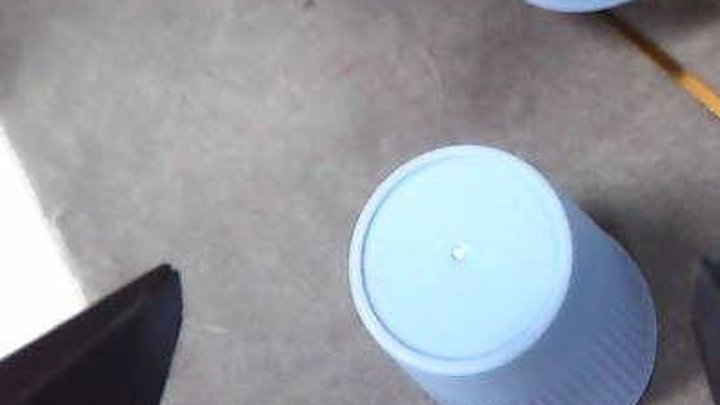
Operator: If the gripper moves 1.2 inches in the direction it points, is it still short of the table cup at (502, 295), or not?
Robot: Yes.
Operator: is the table cup at (502, 295) more right than the gripper fingers
Robot: Yes.
